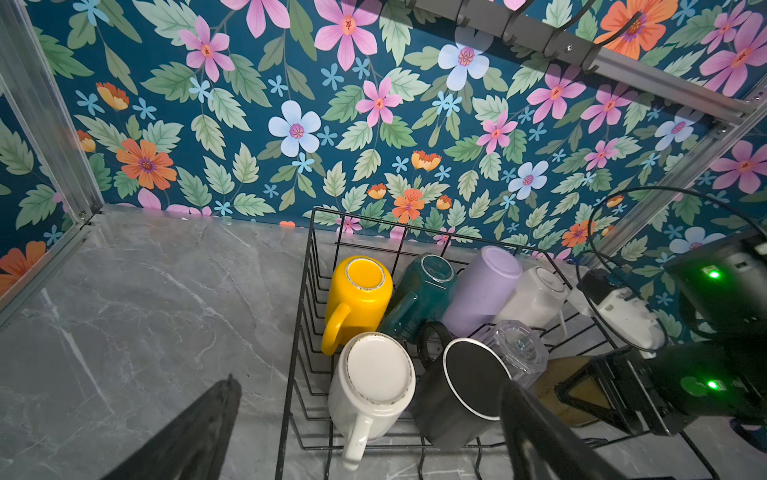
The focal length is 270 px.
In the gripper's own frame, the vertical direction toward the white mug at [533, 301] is down.
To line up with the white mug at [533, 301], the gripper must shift right.
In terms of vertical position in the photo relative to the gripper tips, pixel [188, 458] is further down.
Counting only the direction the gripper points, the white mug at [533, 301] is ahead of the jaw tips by 0.255 m.
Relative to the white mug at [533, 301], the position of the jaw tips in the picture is lower.
